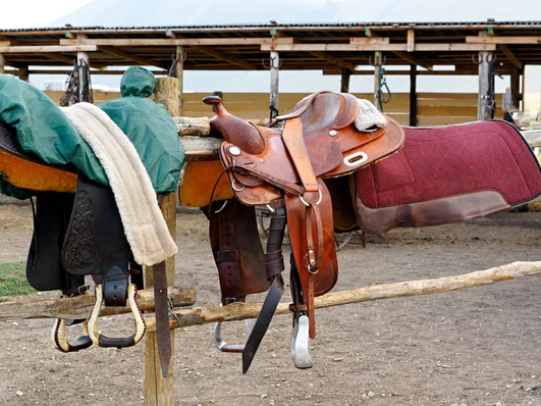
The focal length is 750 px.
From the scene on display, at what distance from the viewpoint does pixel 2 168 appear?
7.84 feet

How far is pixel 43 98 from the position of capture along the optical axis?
221cm

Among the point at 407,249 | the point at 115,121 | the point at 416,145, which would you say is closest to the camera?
the point at 115,121

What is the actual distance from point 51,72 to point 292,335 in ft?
47.7

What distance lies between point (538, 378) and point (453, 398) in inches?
27.4

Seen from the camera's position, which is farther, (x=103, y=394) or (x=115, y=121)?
(x=103, y=394)

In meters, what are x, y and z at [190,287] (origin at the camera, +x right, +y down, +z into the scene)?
(-0.36, 0.38, 3.37)

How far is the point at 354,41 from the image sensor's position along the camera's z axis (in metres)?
10.4

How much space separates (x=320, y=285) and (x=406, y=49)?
26.3ft

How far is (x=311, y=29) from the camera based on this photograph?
10214 mm

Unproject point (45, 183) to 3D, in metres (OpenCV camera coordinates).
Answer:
(-0.74, -0.07, 2.48)

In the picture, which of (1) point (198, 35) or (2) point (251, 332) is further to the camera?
(1) point (198, 35)

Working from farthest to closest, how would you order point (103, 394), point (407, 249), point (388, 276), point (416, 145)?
point (407, 249)
point (388, 276)
point (103, 394)
point (416, 145)

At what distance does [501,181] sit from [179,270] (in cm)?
492

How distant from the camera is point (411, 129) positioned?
306cm

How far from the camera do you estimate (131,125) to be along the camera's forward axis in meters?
2.45

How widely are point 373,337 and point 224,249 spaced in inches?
104

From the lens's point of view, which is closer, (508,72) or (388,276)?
(388,276)

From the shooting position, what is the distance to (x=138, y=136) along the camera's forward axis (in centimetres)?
244

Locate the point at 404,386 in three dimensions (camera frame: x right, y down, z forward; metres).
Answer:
(0.76, 1.03, 4.23)

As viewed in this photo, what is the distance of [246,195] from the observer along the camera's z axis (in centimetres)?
252

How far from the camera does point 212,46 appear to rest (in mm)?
11805

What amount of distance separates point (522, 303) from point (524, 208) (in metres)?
5.83
